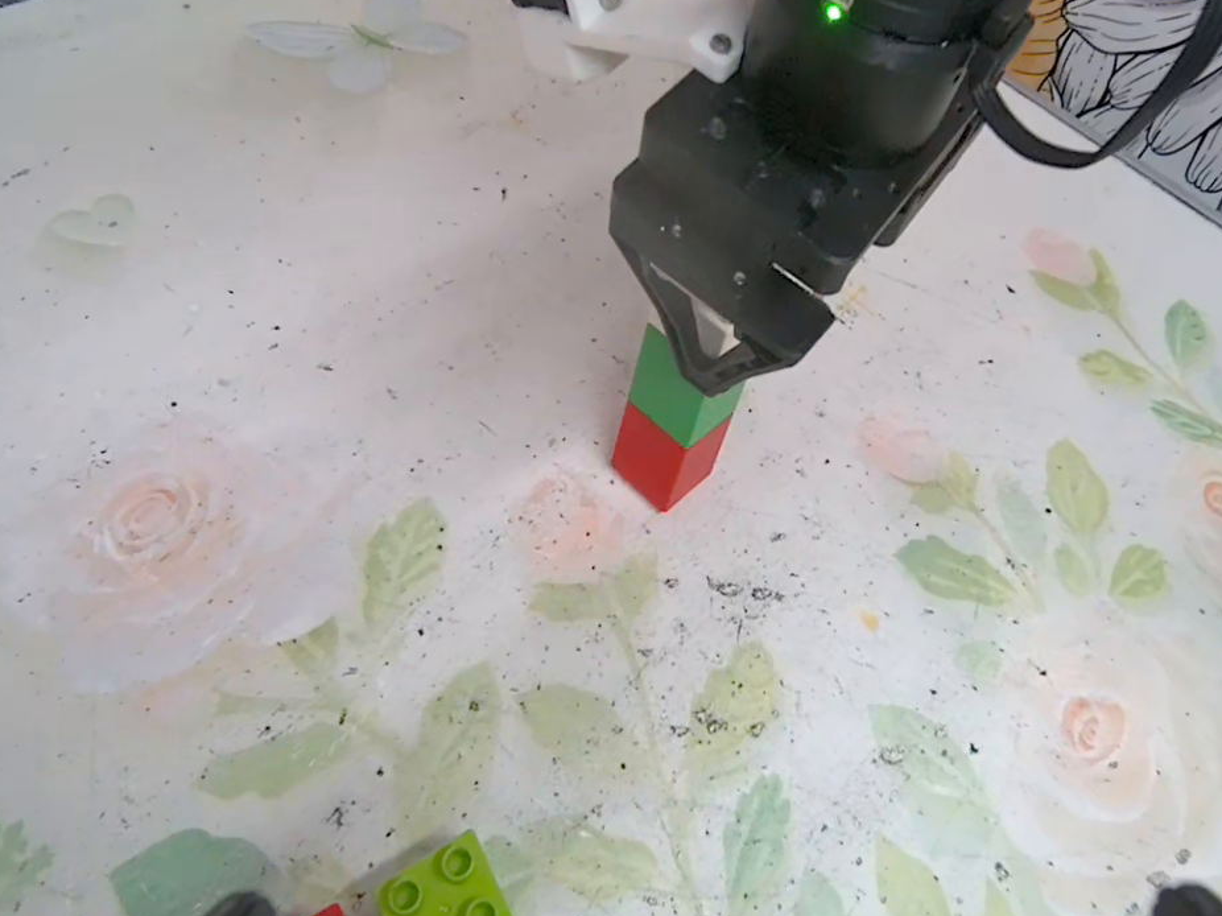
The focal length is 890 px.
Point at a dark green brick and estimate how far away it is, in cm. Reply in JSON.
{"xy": [668, 399], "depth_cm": 33.7}
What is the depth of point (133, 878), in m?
0.261
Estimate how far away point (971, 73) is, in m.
0.218
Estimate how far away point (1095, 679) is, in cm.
35.9
